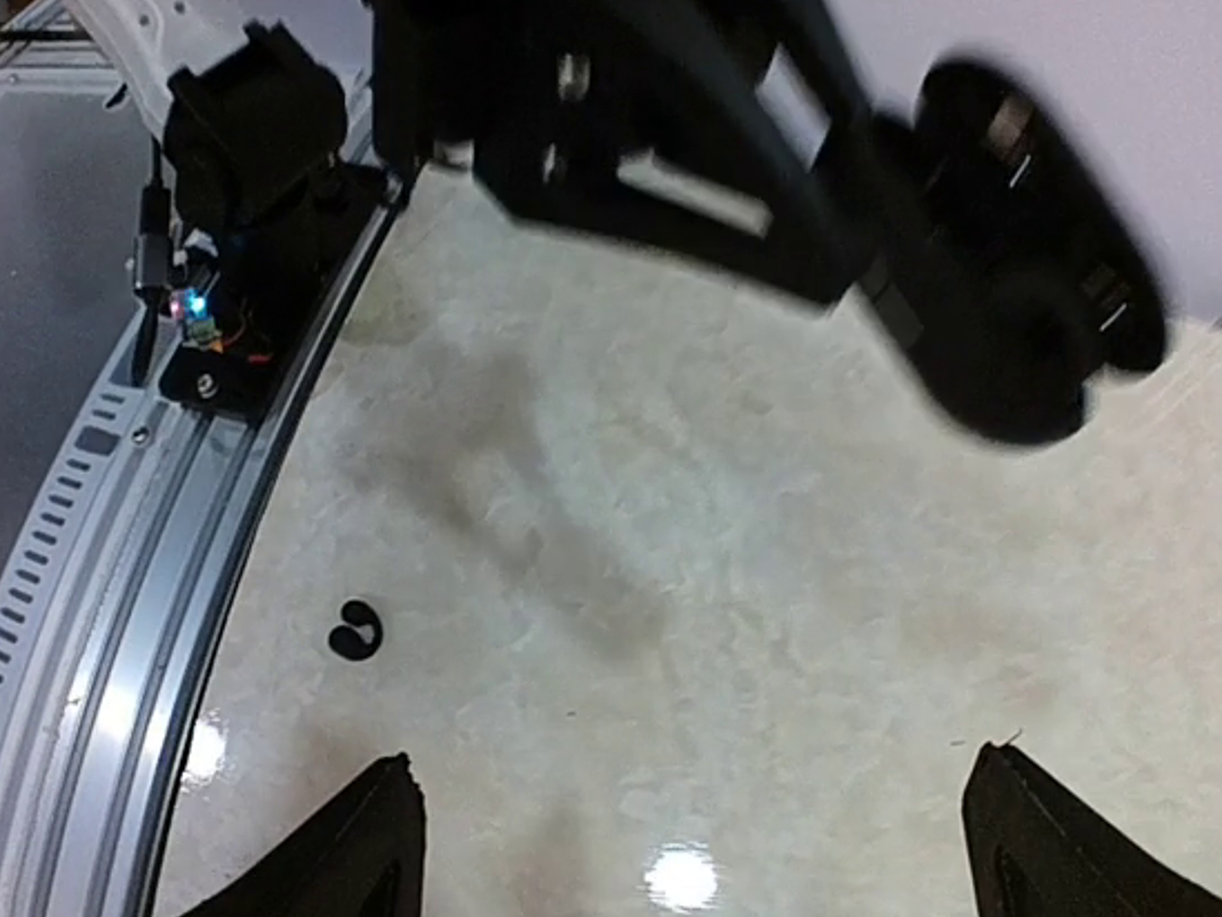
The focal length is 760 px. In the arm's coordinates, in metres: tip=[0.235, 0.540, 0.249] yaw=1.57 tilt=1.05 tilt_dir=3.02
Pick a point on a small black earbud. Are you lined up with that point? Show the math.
Small black earbud: pixel (359, 637)
Spot straight below the gripper: (586, 848)
Gap right in the image: about -0.104 m
Gap up in the image: about 0.084 m
Image right, in the arm's axes = (cos(yaw), sin(yaw)) = (cos(1.57), sin(1.57)) = (0.001, 1.000)
Image up, in the arm's axes = (-sin(yaw), cos(yaw)) = (-1.000, 0.001)
Move = gap right * image right + gap up * image up = -0.104 * (0.001, 1.000) + 0.084 * (-1.000, 0.001) = (-0.084, -0.104) m
New position = tip + move = (0.235, 0.540) + (-0.084, -0.104) = (0.151, 0.436) m
Length of the move = sqrt((-0.084)^2 + (-0.104)^2) = 0.134 m
Lined up (within 0.02 m)? 0.134 >= 0.02, so no
